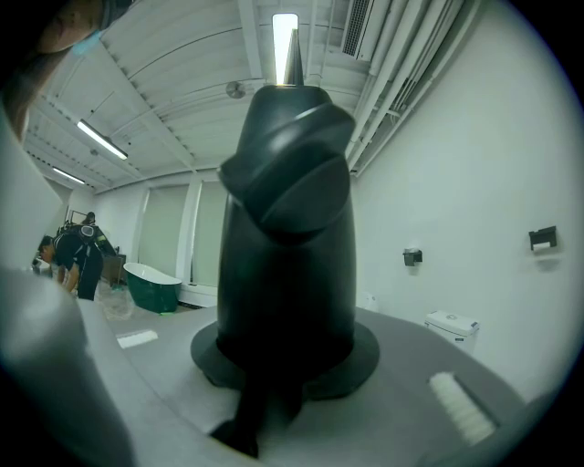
Question: Is the spot at column 366, row 122 farther from the camera than the spot at column 179, row 237, or is it the other way around?
Answer: The spot at column 179, row 237.

Question: Depth reading at the spot at column 365, row 297?
Answer: 4.9 ft.

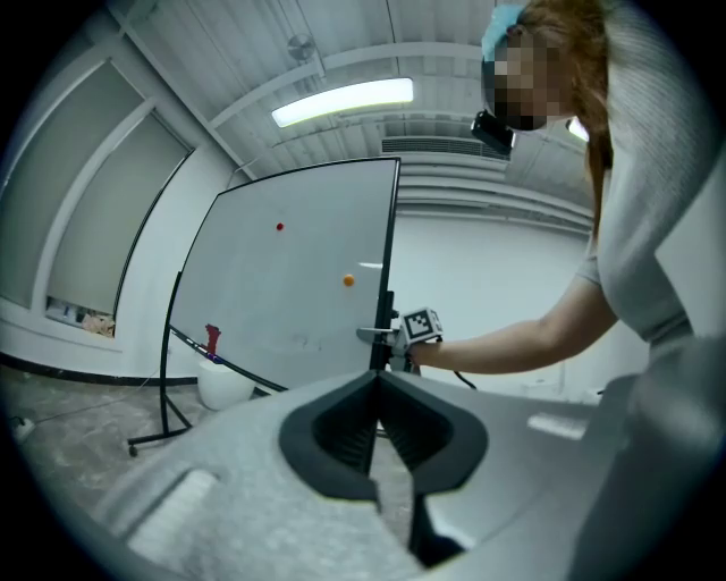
Question: Is the spot at column 520, row 263 farther from the camera than the spot at column 313, row 251, or is it the other way around?
Answer: The spot at column 520, row 263.

Question: Depth reading at the spot at column 346, row 204?
Answer: 1.8 ft.

